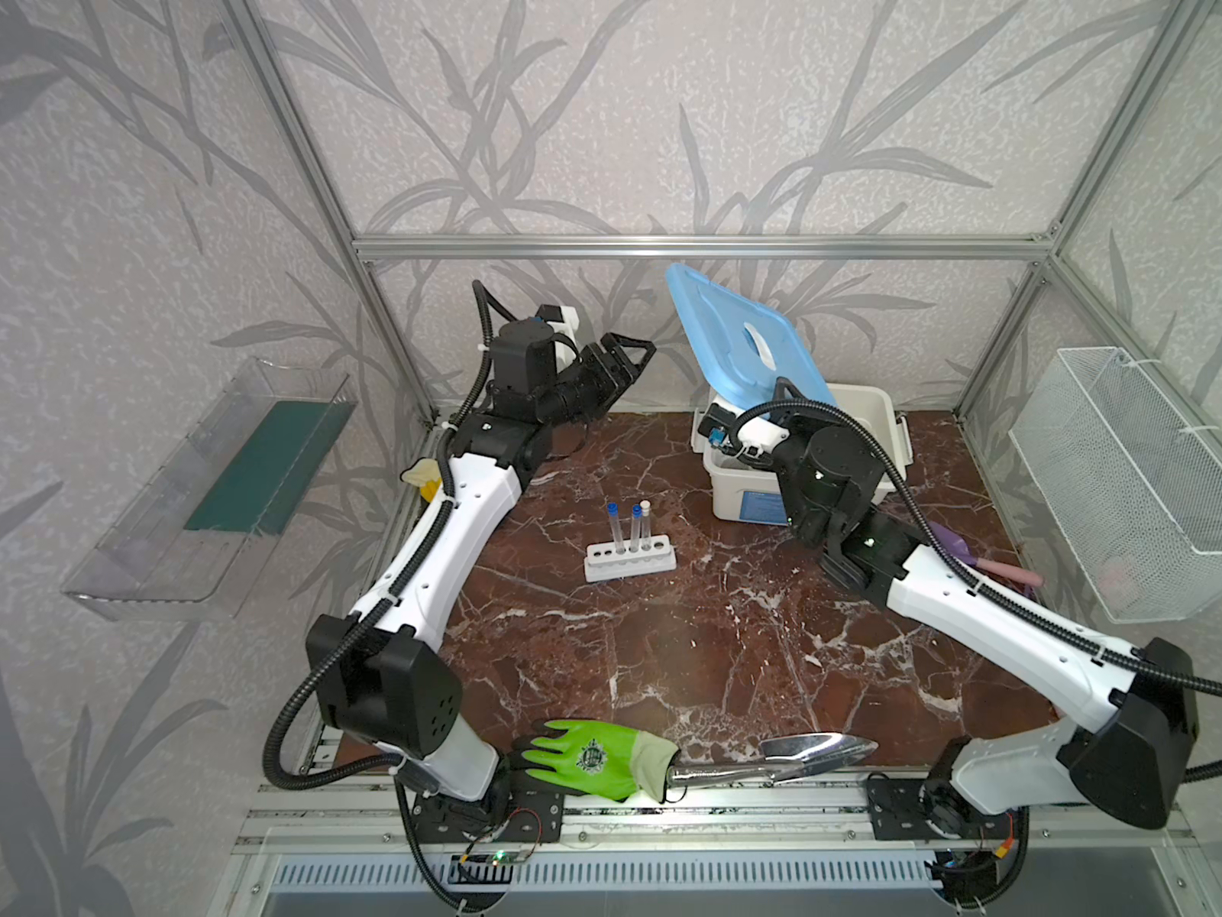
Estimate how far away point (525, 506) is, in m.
1.090
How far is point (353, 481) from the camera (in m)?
1.016
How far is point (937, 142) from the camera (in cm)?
86.8
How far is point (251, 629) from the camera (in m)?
0.775
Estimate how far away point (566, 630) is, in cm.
93.0
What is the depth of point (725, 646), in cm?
91.0
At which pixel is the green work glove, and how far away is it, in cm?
(626, 763), 78.6 cm
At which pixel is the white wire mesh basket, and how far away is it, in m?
(1148, 536), 0.786 m
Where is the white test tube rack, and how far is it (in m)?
(605, 560), 0.966 m
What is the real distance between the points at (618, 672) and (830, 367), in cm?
76.7
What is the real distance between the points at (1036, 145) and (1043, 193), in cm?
8.5
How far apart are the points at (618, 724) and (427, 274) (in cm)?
84.3
